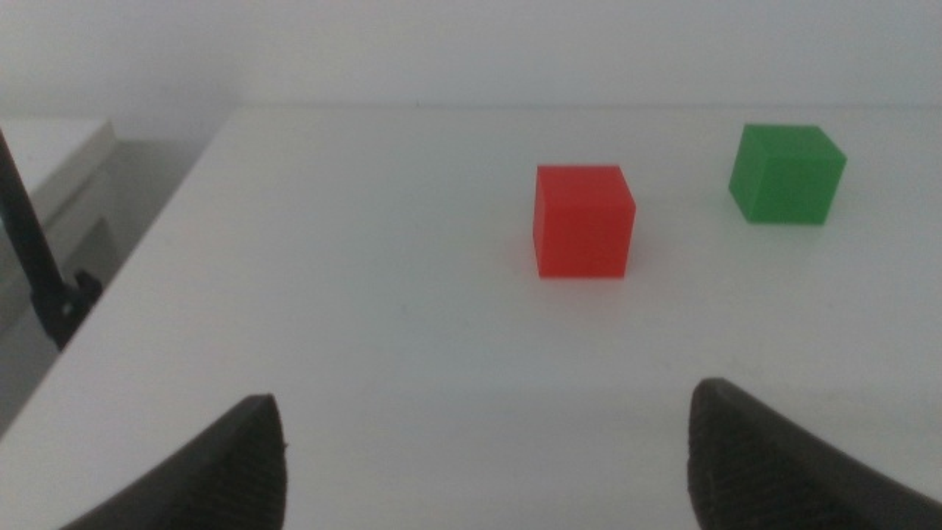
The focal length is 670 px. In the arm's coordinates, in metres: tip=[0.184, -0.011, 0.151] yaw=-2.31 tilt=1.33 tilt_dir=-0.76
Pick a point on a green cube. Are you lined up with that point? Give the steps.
Green cube: pixel (788, 174)
Spot straight below the gripper: below the image
Gap right in the image ≈ 0.205 m
Gap up in the image ≈ 0.301 m
Image right, in the arm's axes = (cos(yaw), sin(yaw)) = (cos(-2.31), sin(-2.31)) = (-0.674, -0.739)
Image up, in the arm's axes = (-sin(yaw), cos(yaw)) = (0.739, -0.674)
Move = gap right × image right + gap up × image up = 0.205 × (-0.674, -0.739) + 0.301 × (0.739, -0.674) = (0.084, -0.354) m
New position = tip + move = (0.184, -0.011) + (0.084, -0.354) = (0.268, -0.365) m
Length of the move = √(0.084² + (-0.354)²) = 0.364 m
Lined up (within 0.02 m)? 0.364 ≥ 0.02, so no
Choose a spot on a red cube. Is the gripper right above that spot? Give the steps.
Red cube: pixel (585, 221)
Spot straight below the gripper: below the image
Gap right in the image ≈ 0.066 m
Gap up in the image ≈ 0.240 m
Image right, in the arm's axes = (cos(yaw), sin(yaw)) = (cos(-2.31), sin(-2.31)) = (-0.674, -0.739)
Image up, in the arm's axes = (-sin(yaw), cos(yaw)) = (0.739, -0.674)
Move = gap right × image right + gap up × image up = 0.066 × (-0.674, -0.739) + 0.240 × (0.739, -0.674) = (0.133, -0.211) m
New position = tip + move = (0.184, -0.011) + (0.133, -0.211) = (0.317, -0.222) m
Length of the move = √(0.133² + (-0.211)²) = 0.249 m
Lined up (within 0.02 m)? 0.249 ≥ 0.02, so no
